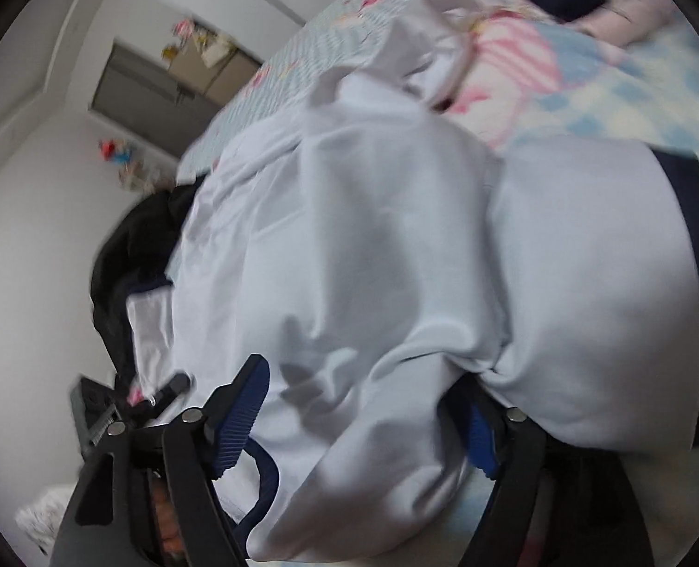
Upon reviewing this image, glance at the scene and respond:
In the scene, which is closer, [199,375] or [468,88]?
[468,88]

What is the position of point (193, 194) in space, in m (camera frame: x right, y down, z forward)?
(-0.358, -0.204, 0.561)

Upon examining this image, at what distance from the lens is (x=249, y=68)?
4.838 ft

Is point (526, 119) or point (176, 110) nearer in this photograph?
point (526, 119)

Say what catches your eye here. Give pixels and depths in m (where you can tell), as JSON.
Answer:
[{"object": "black garment", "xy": [133, 269], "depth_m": 0.486}, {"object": "navy-cuffed sleeve", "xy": [631, 278]}]

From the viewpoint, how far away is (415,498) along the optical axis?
0.060m

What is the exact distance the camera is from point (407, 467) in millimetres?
67

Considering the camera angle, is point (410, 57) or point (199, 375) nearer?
point (410, 57)

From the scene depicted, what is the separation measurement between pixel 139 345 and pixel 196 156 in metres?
1.026

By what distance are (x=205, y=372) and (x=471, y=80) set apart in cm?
25.0

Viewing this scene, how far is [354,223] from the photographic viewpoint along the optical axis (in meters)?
0.085

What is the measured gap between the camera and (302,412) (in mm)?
103

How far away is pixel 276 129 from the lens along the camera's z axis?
245mm

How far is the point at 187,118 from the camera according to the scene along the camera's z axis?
208.4 centimetres

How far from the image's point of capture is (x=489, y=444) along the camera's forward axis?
0.056 m

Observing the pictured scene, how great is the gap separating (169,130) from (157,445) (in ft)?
10.416

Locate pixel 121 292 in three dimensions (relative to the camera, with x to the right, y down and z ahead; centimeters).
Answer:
(-49.5, 2.1, 47.4)

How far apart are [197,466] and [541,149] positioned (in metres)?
0.129
